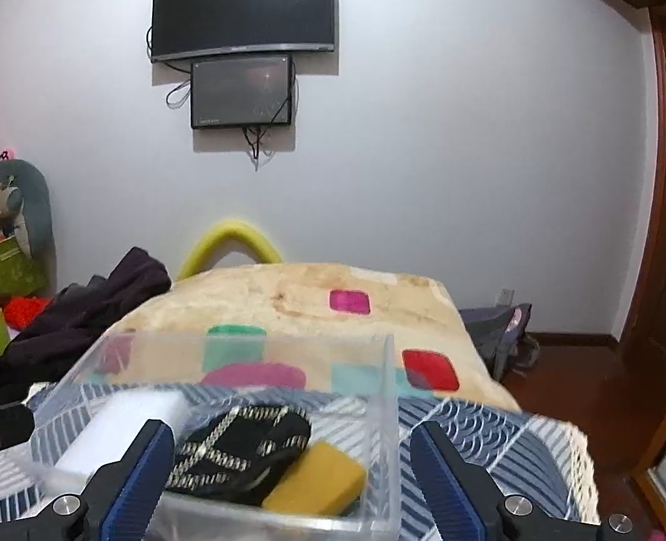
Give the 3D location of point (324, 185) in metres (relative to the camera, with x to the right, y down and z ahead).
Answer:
(-0.030, -0.346, 1.553)

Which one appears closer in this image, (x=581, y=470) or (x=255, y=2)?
(x=581, y=470)

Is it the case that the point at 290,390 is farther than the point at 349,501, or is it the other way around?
the point at 290,390

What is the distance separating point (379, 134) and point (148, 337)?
138.7 cm

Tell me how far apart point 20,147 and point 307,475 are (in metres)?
2.009

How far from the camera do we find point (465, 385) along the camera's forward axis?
0.571 metres

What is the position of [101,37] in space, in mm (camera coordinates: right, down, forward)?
(-955, -1085, 1256)

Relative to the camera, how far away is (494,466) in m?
0.243

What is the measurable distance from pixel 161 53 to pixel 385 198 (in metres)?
1.097

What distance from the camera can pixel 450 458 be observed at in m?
0.090

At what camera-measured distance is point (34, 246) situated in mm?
1346

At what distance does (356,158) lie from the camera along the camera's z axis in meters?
1.524

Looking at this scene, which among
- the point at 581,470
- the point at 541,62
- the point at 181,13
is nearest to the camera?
the point at 581,470

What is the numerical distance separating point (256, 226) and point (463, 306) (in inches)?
39.74

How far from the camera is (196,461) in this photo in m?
0.231

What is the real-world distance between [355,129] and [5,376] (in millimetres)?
1428

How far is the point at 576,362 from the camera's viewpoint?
170.6 cm

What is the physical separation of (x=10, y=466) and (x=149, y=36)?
1659 millimetres

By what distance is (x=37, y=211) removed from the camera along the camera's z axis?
4.418 feet

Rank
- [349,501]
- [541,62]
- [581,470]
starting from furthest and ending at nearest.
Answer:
1. [541,62]
2. [581,470]
3. [349,501]

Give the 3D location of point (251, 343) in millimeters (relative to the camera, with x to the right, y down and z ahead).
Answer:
(-64, 57, 297)

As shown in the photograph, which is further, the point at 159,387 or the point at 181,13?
the point at 181,13

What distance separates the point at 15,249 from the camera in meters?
1.270
